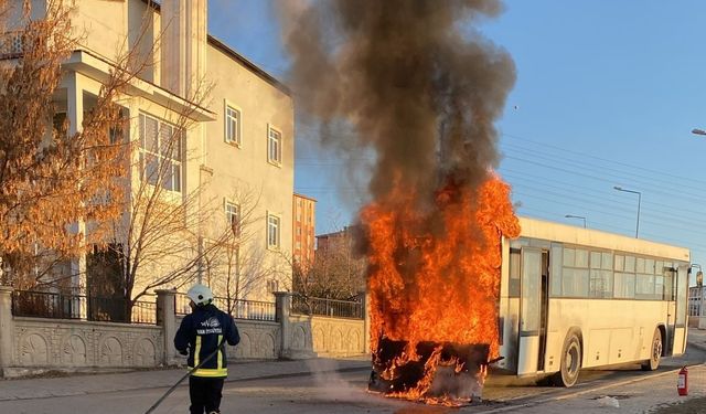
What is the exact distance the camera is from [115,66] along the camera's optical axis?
15.6 meters

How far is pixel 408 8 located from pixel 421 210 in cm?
299

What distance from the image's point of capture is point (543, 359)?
12.2 metres

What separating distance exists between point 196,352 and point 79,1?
1576 centimetres

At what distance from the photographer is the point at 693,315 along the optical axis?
59.3 m

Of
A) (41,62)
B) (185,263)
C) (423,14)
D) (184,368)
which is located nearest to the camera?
(423,14)

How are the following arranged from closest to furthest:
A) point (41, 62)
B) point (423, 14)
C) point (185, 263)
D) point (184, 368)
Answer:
point (423, 14)
point (41, 62)
point (184, 368)
point (185, 263)

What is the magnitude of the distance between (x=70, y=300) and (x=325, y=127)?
7.52 metres

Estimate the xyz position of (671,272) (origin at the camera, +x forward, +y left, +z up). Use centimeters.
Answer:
(1708, -786, -161)

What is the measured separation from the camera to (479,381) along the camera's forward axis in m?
10.3

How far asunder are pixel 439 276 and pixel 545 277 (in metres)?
2.87

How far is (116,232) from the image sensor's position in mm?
18016

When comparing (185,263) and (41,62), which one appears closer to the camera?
(41,62)

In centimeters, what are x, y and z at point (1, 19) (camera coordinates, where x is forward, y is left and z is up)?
(1416, 720, 384)

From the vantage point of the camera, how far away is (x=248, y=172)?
2680cm

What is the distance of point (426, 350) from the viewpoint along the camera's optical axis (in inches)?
412

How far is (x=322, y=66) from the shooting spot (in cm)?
1033

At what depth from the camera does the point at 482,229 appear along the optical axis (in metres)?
10.6

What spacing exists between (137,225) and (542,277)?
434 inches

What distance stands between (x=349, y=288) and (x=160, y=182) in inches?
471

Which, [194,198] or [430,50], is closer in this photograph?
[430,50]

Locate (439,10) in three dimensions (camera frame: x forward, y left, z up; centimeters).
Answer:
(1014, -127, 288)

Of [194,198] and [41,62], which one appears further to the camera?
[194,198]
